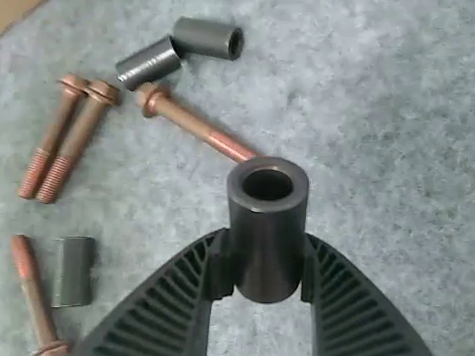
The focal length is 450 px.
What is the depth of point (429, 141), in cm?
20.9
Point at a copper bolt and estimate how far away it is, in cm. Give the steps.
Pixel: (74, 86)
Opposite edges: (30, 198), (76, 75)
Apparent size = √((76 − 30)² + (198 − 75)²) = 131 px
Actual size ≈ 7.4 cm
Depth = focal length × actual size / apparent size = 450 × 7.4 / 131 = 25.4 cm
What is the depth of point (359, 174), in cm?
21.4
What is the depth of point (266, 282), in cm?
12.0
